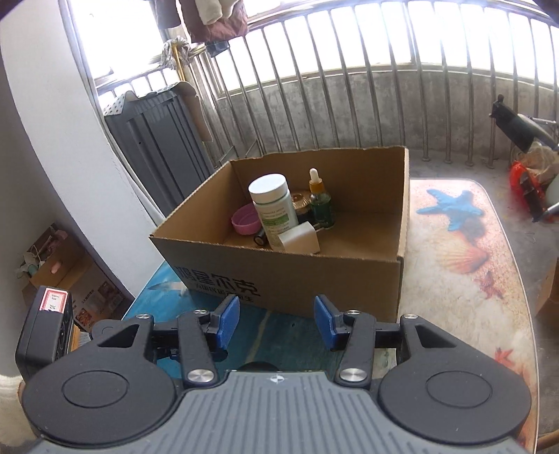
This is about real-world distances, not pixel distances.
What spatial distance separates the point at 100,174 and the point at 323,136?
136.7 cm

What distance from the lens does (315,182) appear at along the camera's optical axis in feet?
1.163

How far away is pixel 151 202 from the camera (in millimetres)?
1091

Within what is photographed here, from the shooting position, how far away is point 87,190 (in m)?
0.757

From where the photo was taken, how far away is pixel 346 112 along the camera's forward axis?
1441 mm

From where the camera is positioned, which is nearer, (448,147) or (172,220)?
(172,220)

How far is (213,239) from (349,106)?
4.545ft

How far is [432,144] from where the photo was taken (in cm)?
129.0

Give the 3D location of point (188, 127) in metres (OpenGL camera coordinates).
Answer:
(-0.468, 0.562, -1.209)

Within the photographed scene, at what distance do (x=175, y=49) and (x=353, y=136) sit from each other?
1456 millimetres

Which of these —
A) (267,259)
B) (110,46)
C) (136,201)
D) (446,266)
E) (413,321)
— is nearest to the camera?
(413,321)

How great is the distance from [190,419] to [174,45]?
212.9 centimetres

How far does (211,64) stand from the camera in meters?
1.609

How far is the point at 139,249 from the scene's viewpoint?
3.309ft

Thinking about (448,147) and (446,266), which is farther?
(448,147)

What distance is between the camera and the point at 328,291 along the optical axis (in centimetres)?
23.1

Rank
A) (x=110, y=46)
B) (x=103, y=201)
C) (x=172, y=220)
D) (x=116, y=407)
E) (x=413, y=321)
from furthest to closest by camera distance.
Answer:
(x=110, y=46) → (x=103, y=201) → (x=172, y=220) → (x=413, y=321) → (x=116, y=407)

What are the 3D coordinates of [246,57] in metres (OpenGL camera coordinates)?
(-0.217, 1.237, -1.470)

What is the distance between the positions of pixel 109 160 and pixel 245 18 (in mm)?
1050

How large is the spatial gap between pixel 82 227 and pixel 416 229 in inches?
40.14

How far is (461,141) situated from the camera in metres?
1.169

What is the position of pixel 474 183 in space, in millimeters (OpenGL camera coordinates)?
(364, 95, -365)

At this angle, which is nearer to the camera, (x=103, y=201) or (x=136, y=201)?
(x=103, y=201)
